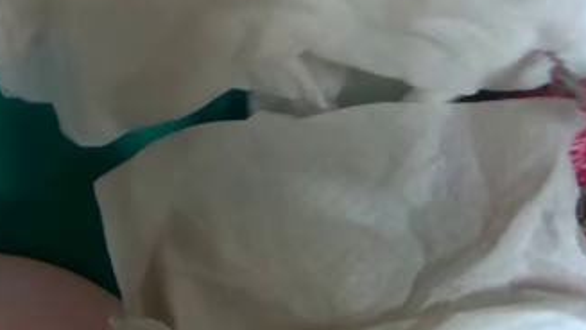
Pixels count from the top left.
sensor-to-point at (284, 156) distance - 3.8 in
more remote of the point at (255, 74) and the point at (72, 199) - the point at (72, 199)
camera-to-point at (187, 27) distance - 3.3 in
